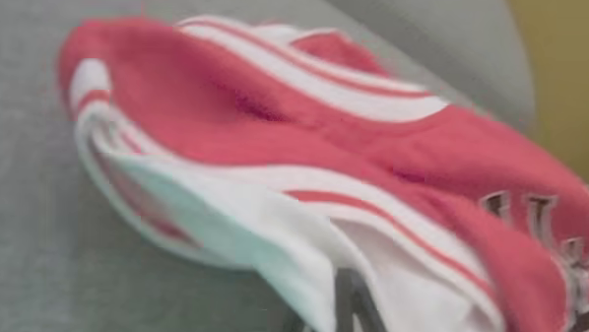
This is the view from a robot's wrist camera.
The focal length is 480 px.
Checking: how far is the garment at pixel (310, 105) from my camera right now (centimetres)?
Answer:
Its depth is about 14.8 centimeters.
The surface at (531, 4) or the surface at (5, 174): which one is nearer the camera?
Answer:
The surface at (5, 174) sits closer.
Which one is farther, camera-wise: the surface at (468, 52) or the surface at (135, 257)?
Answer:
The surface at (468, 52) is farther.
